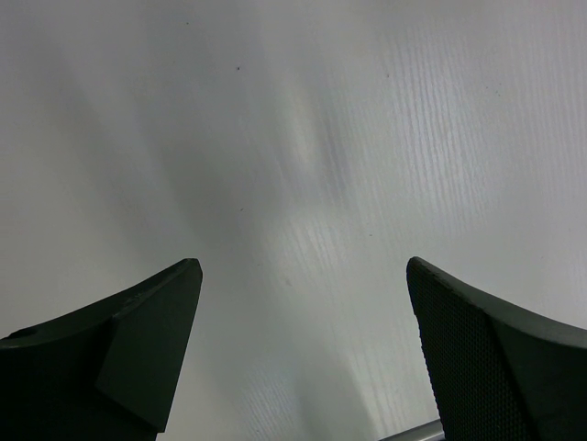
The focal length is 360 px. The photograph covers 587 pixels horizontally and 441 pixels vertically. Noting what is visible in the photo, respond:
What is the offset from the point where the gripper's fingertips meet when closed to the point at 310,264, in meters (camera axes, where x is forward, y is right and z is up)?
(0.088, 0.007, -0.009)

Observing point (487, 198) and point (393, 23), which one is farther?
point (487, 198)

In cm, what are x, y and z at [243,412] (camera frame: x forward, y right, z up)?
(26.7, -4.1, -14.3)

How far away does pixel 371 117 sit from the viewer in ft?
0.699

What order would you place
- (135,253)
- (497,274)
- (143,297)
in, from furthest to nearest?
(497,274)
(135,253)
(143,297)

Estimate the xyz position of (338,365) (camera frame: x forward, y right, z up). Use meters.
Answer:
(0.265, 0.030, -0.107)

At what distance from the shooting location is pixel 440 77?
8.29 inches

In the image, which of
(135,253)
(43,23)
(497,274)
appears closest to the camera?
(43,23)

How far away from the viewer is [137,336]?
0.095 meters

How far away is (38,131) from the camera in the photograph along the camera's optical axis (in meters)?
0.195

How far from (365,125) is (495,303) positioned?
0.145 meters

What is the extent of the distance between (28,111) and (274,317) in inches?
7.42

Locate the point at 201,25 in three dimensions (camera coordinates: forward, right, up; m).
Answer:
(0.189, -0.051, 0.104)

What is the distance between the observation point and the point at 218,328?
0.244 m

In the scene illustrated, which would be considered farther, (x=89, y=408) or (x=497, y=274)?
(x=497, y=274)

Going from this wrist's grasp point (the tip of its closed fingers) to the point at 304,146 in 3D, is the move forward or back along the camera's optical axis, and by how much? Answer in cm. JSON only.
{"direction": "forward", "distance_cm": 6.5}

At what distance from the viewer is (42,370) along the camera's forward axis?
6.2 cm

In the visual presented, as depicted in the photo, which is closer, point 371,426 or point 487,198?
point 487,198

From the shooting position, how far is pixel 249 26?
191mm

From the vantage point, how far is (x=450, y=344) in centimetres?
10.4

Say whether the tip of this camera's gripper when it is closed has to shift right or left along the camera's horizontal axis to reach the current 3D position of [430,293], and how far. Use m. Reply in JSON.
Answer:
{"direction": "right", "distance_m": 0.044}

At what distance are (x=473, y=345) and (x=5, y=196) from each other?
24.5cm

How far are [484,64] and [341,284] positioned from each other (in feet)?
0.531

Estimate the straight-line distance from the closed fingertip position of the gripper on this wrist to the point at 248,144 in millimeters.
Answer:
93

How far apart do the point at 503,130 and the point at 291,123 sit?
135 mm

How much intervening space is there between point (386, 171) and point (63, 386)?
0.644 feet

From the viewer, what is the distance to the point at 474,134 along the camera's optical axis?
223 millimetres
